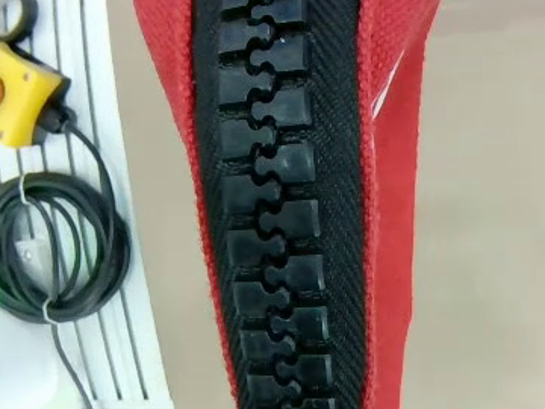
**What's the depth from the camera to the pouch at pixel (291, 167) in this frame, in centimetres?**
Close to 6.8 cm.

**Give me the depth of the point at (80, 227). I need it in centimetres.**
Its depth is about 49.9 cm.

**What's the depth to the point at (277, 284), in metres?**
Approximately 0.072 m.

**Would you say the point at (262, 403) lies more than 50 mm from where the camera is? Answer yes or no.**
Yes.

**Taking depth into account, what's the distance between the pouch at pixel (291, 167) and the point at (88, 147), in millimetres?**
I'd say 449 mm.

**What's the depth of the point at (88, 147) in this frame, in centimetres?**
Looks like 48.1 cm.

